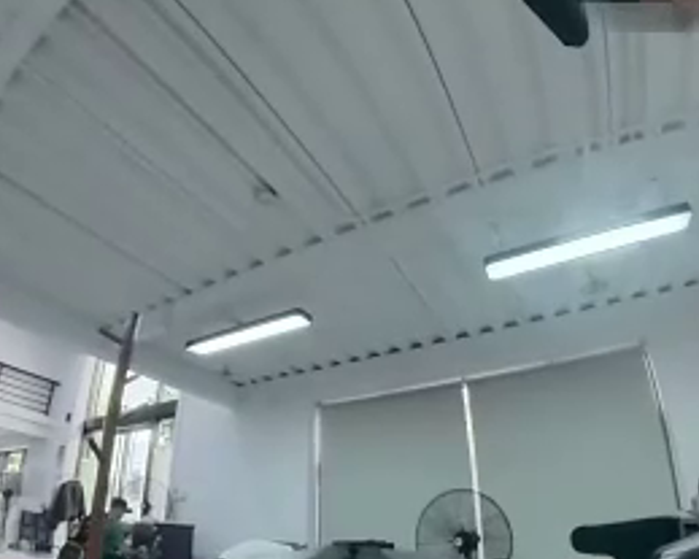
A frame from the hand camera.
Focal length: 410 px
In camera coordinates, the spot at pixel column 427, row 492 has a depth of three hundred fifty-six centimetres.
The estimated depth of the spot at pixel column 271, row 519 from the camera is three hundred ninety-two centimetres.
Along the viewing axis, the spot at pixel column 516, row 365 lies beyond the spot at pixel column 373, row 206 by one hundred twenty-three centimetres.
